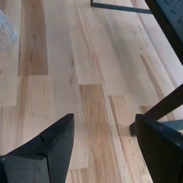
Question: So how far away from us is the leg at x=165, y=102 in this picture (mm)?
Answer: Around 161 mm.

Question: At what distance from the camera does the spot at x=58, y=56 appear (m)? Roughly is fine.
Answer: It's 0.28 m away.

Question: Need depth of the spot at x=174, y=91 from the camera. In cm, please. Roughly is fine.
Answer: Close to 15 cm.

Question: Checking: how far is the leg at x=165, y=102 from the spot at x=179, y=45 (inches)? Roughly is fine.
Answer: It comes to 2 in.

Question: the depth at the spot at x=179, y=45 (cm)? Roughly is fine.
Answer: It's roughly 14 cm from the lens.

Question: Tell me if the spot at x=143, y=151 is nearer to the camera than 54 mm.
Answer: No

